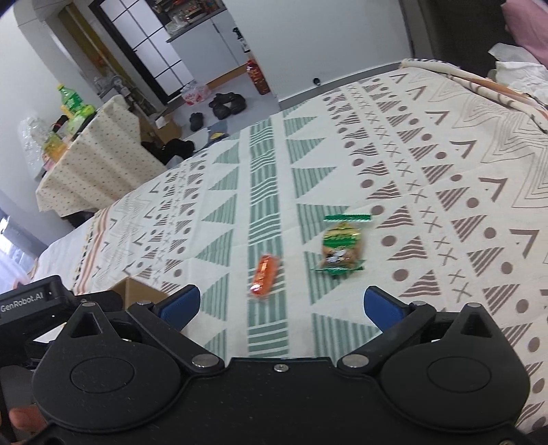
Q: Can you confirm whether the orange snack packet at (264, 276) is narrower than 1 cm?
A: No.
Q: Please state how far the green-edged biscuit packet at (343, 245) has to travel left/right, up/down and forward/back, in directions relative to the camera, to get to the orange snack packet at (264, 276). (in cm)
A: Left: 9.0 cm / down: 3.9 cm / forward: 2.7 cm.
